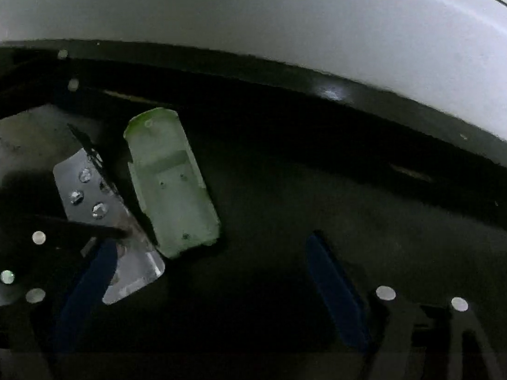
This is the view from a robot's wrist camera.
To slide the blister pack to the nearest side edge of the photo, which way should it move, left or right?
left
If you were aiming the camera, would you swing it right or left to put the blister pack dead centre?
left
